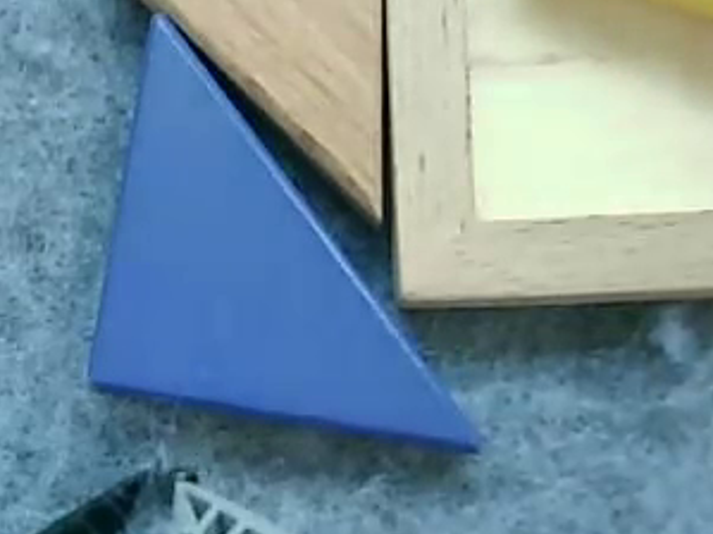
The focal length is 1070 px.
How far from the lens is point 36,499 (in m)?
0.127

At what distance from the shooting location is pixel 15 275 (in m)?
0.132

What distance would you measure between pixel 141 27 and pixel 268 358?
47 mm

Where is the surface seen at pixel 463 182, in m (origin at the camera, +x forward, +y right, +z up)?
(0.126, 0.012, 0.010)

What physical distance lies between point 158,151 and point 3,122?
0.024m

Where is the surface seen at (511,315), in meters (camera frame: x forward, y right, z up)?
(0.133, 0.019, -0.006)

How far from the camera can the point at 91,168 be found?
134 mm

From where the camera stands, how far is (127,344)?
122 millimetres

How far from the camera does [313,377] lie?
0.402ft

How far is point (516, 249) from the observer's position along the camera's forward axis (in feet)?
0.411

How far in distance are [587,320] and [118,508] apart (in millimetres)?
60

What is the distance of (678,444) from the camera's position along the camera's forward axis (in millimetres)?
131

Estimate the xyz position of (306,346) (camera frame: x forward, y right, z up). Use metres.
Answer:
(0.123, -0.006, -0.009)

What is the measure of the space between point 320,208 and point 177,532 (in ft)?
0.143

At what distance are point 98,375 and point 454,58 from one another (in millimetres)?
55

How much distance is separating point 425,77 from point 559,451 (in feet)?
0.153

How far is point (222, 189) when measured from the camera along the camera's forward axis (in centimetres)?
12.5

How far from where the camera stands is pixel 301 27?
128mm
